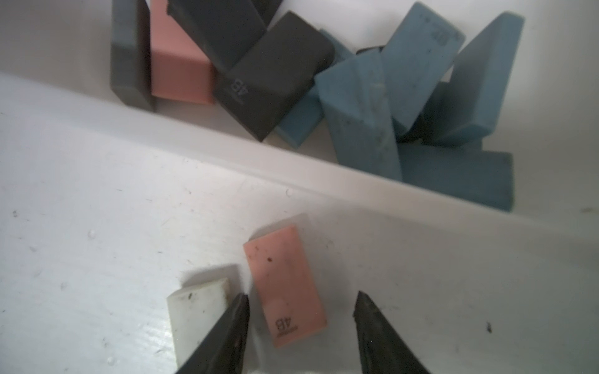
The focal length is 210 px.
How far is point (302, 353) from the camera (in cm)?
9.9
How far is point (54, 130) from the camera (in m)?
0.105
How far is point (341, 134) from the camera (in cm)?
8.2
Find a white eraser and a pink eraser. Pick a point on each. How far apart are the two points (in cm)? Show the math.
White eraser: pixel (201, 318), depth ≈ 9.1 cm
Pink eraser: pixel (285, 285), depth ≈ 9.3 cm
Offset across the image ≈ 3.8 cm
Depth offset = 9.3 − 9.1 = 0.2 cm
Total distance = √(offset across the image² + depth offset²) = √(3.8² + 0.2²) = 3.8 cm
